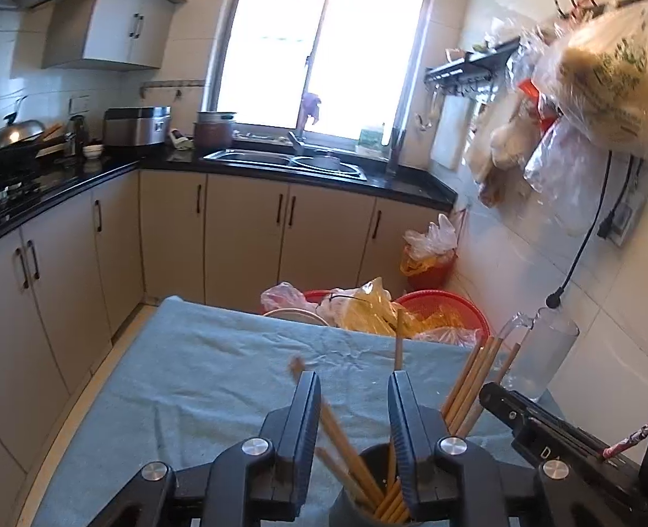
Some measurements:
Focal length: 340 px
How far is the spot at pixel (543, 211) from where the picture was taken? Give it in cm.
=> The spot at pixel (543, 211) sits 76.1 cm from the camera.
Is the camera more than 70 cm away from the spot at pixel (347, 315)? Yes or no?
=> Yes.
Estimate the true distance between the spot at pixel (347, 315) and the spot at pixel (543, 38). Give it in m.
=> The 3D distance between the spot at pixel (347, 315) and the spot at pixel (543, 38) comes to 0.916 m.
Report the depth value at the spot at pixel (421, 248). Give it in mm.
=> The spot at pixel (421, 248) has a depth from the camera of 1274 mm.
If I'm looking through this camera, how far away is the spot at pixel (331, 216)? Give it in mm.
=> The depth of the spot at pixel (331, 216) is 1462 mm.
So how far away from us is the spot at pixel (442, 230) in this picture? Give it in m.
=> In this image, the depth of the spot at pixel (442, 230) is roughly 1.210 m.
